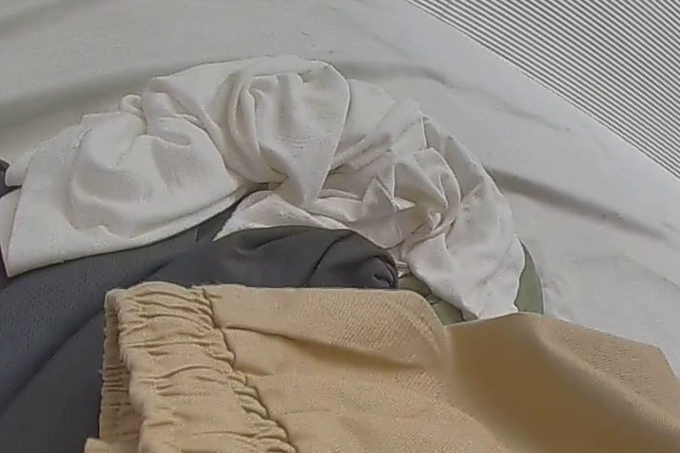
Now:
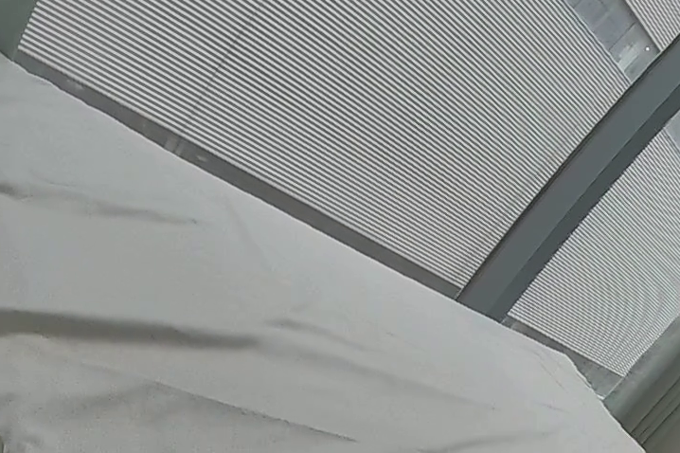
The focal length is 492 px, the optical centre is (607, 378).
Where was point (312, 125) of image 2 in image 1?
[636, 57]
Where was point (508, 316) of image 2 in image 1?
out of view
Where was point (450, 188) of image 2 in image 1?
out of view
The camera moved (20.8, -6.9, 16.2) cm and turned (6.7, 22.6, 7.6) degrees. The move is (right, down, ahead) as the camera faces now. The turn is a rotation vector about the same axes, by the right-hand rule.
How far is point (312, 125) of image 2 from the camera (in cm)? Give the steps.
In image 1: (636, 57)
Lens distortion: too large to triangulate
Depth ≈ 94.8 cm
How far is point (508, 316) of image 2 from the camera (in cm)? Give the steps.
In image 1: out of view, so can't triangulate
Depth ≈ 152.7 cm
